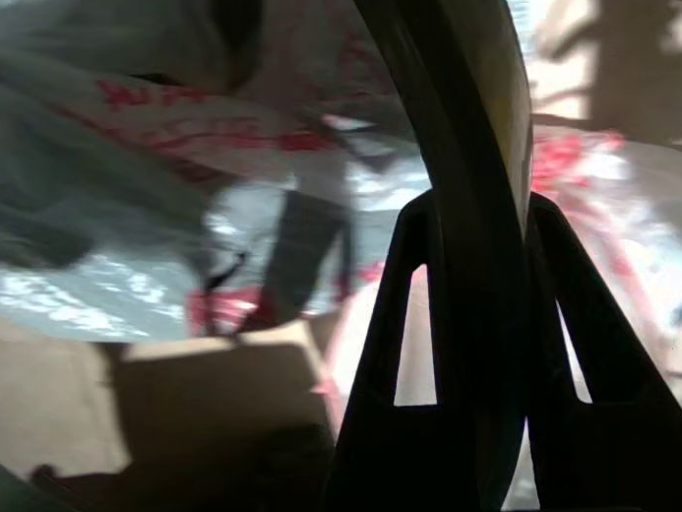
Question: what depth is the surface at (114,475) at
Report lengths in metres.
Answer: 0.666 metres

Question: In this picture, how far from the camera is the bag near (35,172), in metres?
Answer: 0.238 metres

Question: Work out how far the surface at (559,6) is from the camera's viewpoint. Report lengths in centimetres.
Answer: 48.8 centimetres

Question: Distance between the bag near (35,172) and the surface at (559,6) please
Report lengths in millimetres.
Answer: 413 millimetres

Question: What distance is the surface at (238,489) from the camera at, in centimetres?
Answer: 68.3 centimetres

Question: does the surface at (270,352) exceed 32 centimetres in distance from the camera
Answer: yes

